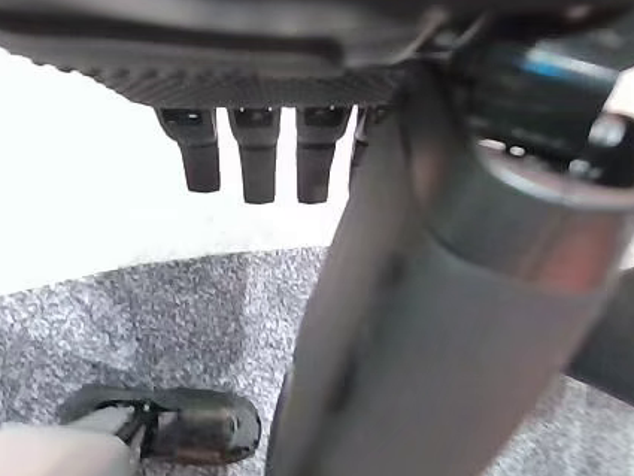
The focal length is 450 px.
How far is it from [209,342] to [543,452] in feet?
1.351

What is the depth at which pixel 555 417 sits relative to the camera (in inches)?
22.52

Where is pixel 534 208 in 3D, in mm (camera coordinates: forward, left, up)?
(47, -22, 3)

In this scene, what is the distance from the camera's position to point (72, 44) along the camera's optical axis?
0.188 feet

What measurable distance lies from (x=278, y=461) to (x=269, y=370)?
420 mm

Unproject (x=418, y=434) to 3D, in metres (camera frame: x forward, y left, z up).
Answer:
(0.063, -0.014, -0.026)

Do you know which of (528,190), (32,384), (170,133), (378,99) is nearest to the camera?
(528,190)

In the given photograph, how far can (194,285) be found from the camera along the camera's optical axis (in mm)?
479

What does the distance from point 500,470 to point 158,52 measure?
0.604 meters

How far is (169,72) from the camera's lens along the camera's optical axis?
0.229 feet

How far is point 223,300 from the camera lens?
1.591 ft

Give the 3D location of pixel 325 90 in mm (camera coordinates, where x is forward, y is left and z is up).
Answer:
(81, -2, 27)

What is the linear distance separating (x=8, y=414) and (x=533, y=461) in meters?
0.563

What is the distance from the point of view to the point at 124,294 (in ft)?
1.506

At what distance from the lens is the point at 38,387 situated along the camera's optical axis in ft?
1.402

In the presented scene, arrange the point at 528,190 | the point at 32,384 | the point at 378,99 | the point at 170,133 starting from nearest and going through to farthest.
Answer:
1. the point at 528,190
2. the point at 378,99
3. the point at 170,133
4. the point at 32,384

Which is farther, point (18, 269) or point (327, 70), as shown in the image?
point (18, 269)

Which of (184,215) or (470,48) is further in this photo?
(184,215)

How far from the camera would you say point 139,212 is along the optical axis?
0.482 m

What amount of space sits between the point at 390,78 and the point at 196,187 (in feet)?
0.384

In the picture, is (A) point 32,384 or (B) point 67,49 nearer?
(B) point 67,49

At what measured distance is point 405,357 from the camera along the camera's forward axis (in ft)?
0.183

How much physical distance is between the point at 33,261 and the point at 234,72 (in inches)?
18.46
